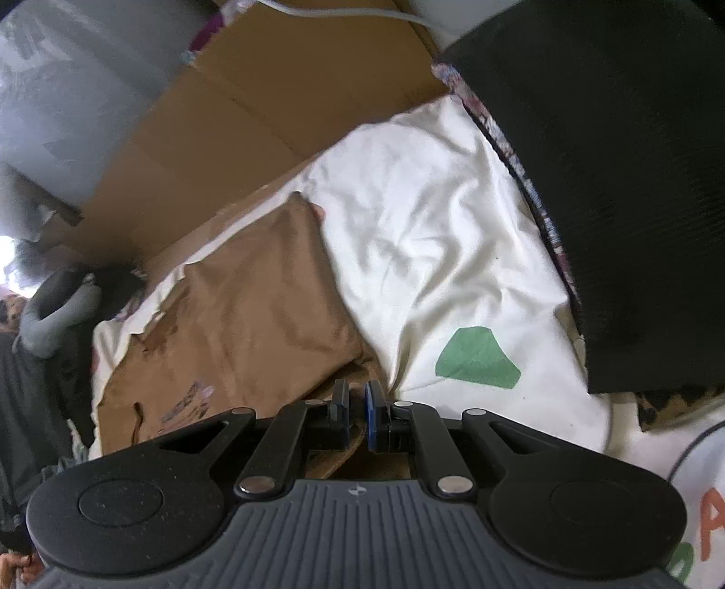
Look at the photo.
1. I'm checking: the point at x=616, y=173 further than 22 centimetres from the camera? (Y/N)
N
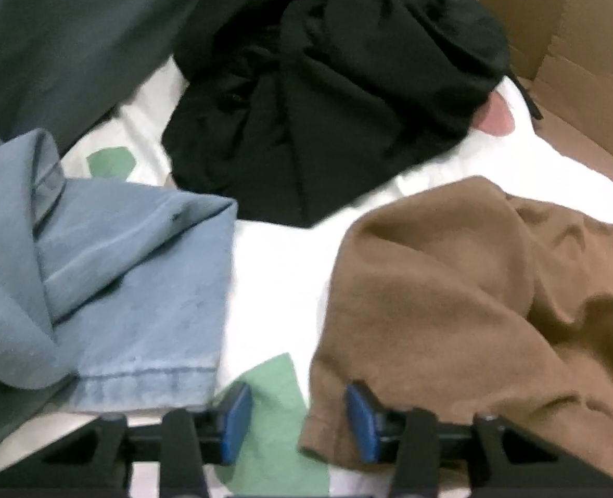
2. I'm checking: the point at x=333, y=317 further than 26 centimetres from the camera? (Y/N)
N
